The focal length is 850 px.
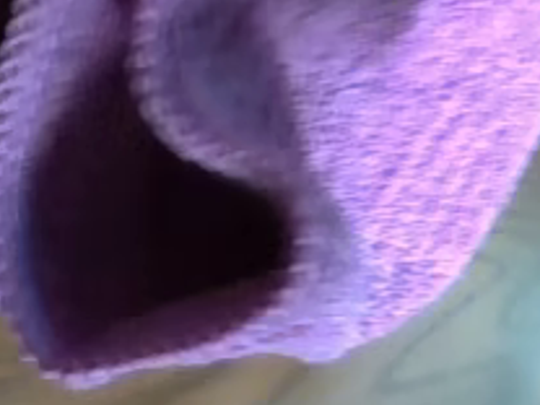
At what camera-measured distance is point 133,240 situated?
0.11 metres

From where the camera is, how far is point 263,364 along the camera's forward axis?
0.25 m

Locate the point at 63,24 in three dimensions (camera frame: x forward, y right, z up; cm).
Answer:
(8.8, -2.2, 1.9)

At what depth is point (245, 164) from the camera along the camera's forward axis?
0.335 feet

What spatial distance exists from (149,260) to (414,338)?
269 millimetres

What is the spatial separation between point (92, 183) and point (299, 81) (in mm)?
30

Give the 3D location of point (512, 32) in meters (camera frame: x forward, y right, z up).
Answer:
(0.134, 0.038, 0.027)

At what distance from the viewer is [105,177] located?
102 mm

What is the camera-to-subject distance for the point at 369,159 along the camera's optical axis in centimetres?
13.1

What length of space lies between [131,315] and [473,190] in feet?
0.24

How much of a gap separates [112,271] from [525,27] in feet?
0.25

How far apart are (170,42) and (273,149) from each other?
2.1 centimetres

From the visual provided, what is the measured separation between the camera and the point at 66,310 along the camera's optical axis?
0.10 metres

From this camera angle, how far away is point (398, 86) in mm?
124

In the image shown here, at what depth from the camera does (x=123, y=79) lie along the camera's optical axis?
0.10 metres

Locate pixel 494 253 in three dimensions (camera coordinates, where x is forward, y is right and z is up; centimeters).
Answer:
(39.3, 9.9, -2.2)

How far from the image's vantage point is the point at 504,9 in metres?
0.13
